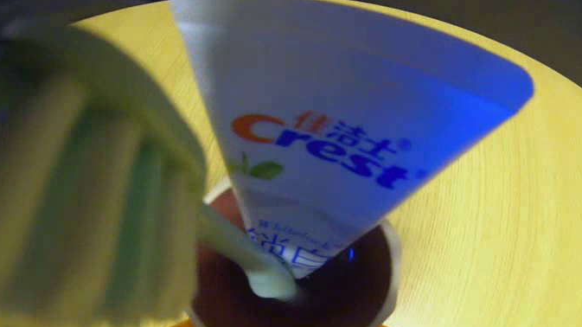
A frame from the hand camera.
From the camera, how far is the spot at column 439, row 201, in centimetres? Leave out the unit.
18.7
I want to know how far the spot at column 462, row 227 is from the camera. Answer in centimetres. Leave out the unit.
17.8
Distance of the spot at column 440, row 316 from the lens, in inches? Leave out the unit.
6.0
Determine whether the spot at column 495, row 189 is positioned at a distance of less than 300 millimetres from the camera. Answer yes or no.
Yes
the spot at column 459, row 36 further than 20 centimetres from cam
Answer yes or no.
Yes
